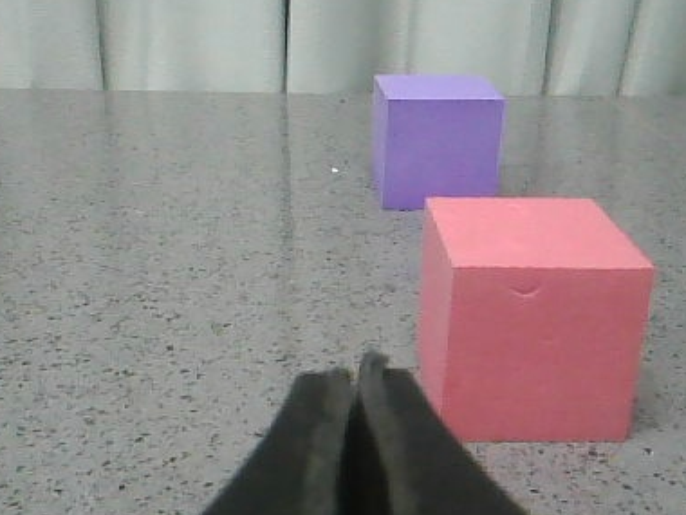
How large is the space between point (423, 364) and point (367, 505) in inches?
8.51

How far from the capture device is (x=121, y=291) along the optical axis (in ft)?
1.22

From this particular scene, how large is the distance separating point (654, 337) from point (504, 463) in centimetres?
11.0

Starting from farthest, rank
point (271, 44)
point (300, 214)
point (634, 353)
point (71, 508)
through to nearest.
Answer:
point (271, 44), point (300, 214), point (634, 353), point (71, 508)

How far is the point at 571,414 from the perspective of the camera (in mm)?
276

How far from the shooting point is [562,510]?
25.0 cm

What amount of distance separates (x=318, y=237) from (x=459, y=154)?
0.09m

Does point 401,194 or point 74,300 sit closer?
point 74,300

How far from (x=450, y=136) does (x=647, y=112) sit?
0.29m

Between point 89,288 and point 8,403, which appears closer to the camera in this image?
point 8,403

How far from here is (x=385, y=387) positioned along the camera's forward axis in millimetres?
113

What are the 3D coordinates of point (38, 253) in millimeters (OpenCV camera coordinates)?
(-139, -2, 407)

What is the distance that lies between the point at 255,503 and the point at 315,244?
34.0 cm

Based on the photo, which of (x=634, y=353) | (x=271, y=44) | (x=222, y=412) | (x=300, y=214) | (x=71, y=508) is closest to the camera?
(x=71, y=508)

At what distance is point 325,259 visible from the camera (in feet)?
1.34

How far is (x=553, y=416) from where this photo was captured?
276 mm

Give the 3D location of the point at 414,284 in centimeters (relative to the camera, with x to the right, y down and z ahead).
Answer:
(3.1, 1.2, 38.5)

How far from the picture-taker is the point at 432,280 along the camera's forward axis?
29.4cm

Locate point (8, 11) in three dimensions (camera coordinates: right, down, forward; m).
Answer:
(-0.258, -0.189, 0.682)

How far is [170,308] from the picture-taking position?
0.36 metres

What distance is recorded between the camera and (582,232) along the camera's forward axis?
281 mm

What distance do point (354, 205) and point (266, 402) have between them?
0.20m

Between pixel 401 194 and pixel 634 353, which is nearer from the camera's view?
pixel 634 353
